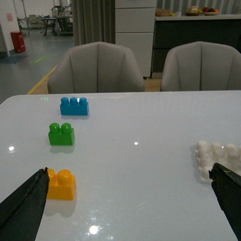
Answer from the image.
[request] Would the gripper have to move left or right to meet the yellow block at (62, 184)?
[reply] Left.
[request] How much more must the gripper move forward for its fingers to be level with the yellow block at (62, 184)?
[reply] Approximately 19.0 cm.
